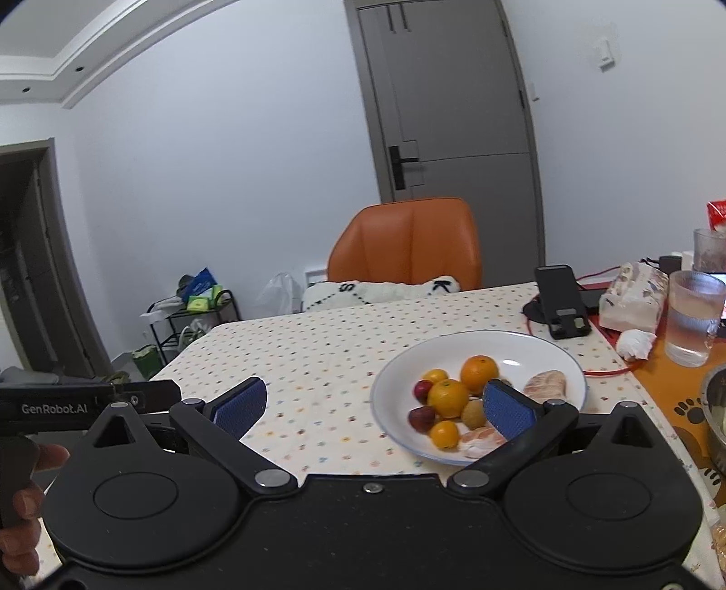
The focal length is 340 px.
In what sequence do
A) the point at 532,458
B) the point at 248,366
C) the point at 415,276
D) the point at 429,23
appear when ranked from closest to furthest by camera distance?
the point at 532,458 < the point at 248,366 < the point at 415,276 < the point at 429,23

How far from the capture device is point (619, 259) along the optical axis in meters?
0.992

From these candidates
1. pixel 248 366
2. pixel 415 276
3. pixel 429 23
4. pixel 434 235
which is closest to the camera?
pixel 248 366

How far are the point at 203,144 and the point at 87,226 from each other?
136.3 cm

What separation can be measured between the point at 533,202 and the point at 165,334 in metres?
2.509

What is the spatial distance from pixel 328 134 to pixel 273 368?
155.9 cm

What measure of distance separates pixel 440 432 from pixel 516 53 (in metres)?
1.980

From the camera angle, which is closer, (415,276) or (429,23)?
(415,276)

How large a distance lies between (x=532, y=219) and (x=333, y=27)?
1571 millimetres

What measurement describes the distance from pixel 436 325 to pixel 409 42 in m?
1.697

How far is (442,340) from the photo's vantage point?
0.394 metres

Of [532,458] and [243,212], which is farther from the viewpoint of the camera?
[243,212]

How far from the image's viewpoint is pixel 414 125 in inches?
63.24

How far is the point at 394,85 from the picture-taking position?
5.036 feet

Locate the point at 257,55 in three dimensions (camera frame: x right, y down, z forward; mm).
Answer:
(-682, -1434, 1520)

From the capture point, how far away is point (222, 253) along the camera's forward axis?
196.4 cm

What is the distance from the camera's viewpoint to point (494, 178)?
165.9 centimetres

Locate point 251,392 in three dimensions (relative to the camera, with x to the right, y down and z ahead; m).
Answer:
(-0.044, 0.033, 0.114)

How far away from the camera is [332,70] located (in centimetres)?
153.8

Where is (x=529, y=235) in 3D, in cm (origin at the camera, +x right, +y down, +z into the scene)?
(87.6, -36.4, 174.6)

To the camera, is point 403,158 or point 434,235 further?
point 403,158

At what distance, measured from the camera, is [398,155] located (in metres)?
1.672

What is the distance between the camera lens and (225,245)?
1.948 metres
